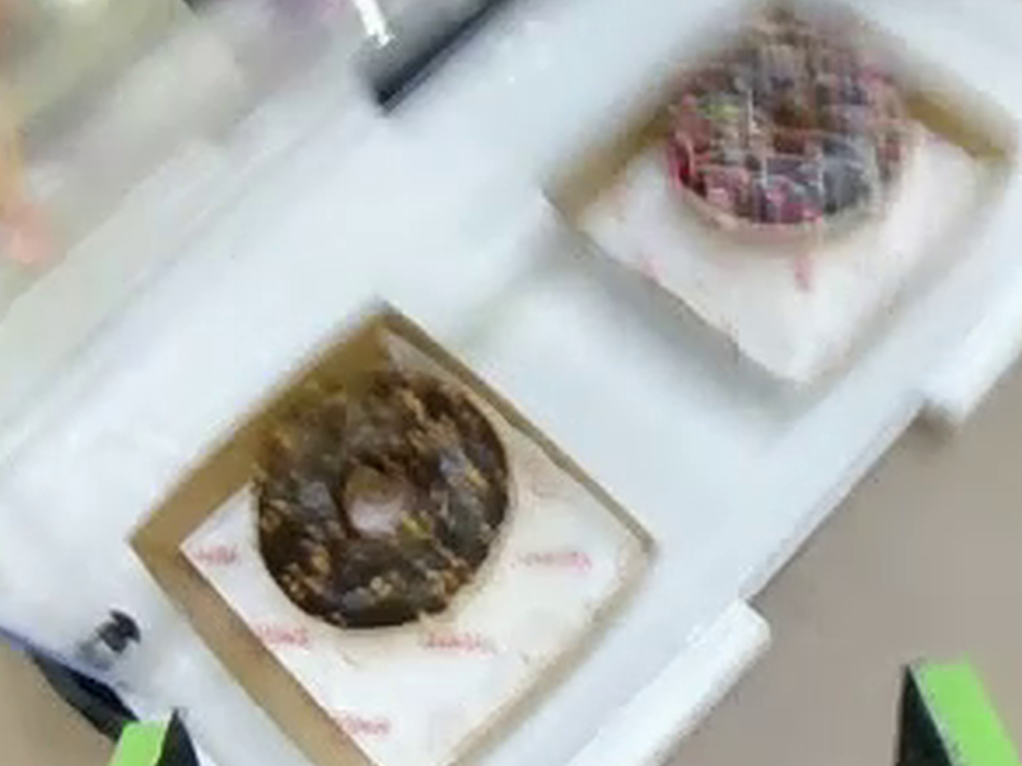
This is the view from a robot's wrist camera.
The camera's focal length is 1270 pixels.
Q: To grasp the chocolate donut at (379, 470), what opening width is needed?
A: 8.9 centimeters.
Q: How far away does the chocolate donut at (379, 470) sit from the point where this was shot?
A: 43.6 centimeters.
